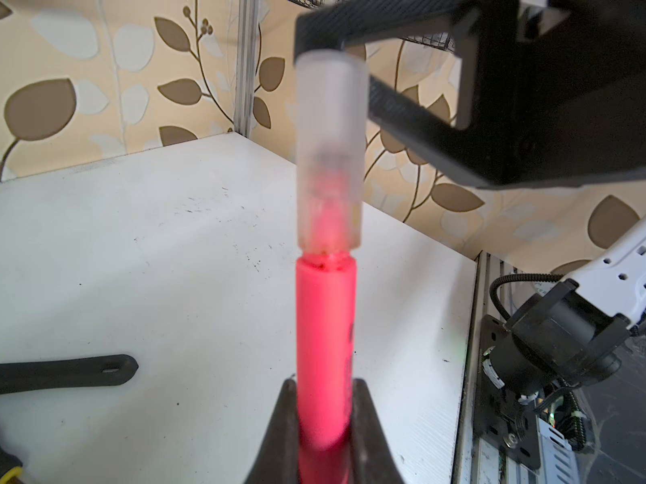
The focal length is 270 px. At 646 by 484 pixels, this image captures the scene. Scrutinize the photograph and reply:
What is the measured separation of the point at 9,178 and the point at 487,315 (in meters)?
0.80

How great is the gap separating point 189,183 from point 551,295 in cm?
57.8

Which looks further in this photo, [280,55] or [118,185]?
[280,55]

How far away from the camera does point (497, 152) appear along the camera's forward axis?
91 millimetres

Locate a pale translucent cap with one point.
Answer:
[330, 146]

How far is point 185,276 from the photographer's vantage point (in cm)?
36.6

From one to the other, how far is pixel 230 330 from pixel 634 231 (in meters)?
0.44

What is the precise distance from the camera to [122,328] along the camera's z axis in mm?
297

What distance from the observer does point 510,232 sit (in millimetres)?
581

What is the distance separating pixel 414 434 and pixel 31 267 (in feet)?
1.56

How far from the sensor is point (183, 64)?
597 millimetres

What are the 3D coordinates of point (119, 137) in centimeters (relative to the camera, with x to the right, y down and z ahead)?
(-41.1, -19.7, 55.0)

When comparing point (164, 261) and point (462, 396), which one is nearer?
point (462, 396)

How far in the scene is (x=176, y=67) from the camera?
58.5cm

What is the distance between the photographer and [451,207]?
0.62 metres

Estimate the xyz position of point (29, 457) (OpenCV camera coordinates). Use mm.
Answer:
(-225, 155, 209)

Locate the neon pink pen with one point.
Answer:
(326, 327)

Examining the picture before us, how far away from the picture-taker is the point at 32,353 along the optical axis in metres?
0.26

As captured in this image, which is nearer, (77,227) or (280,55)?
(77,227)
